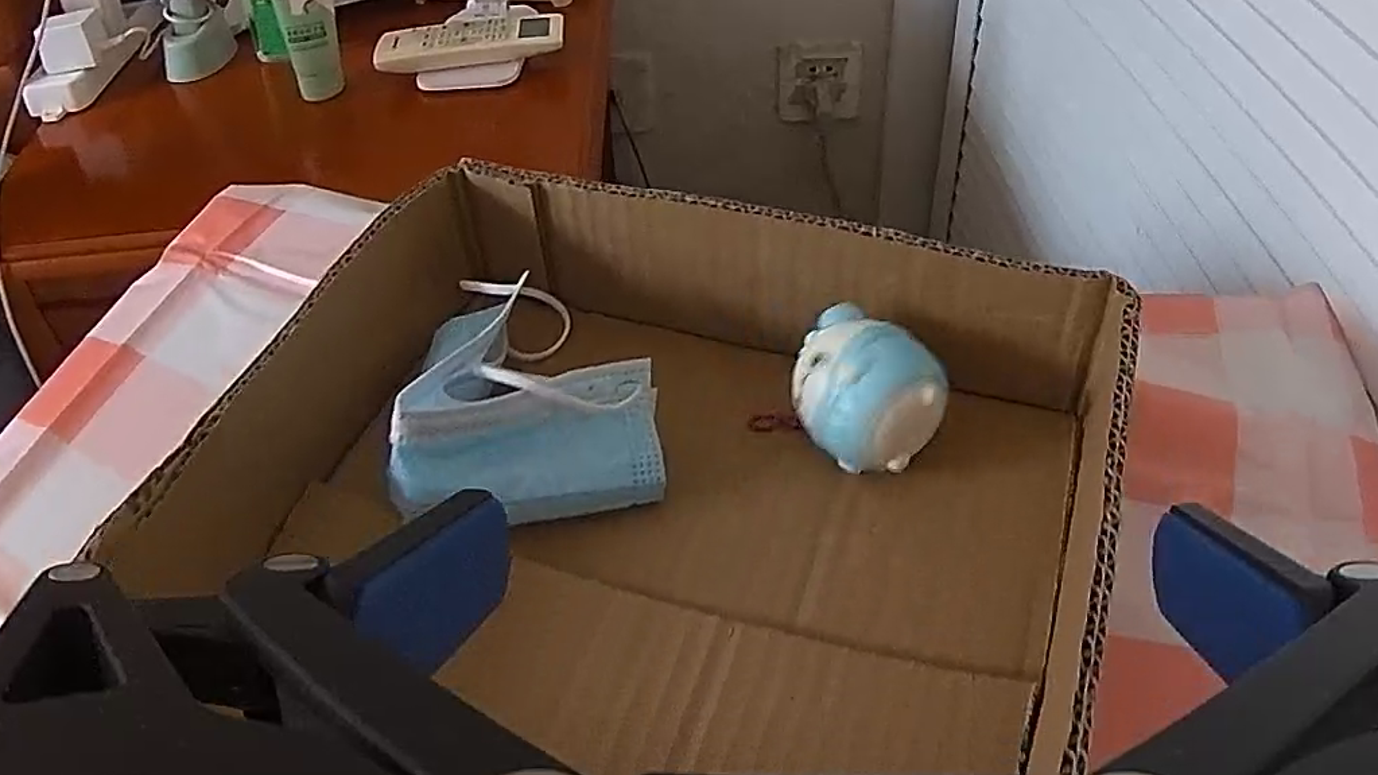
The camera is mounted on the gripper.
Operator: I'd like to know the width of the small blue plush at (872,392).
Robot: 5.1 cm
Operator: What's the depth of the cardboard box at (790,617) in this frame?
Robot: 28.3 cm
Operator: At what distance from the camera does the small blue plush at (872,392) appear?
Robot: 31.0 cm
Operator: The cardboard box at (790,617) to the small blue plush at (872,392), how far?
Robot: 7.4 cm
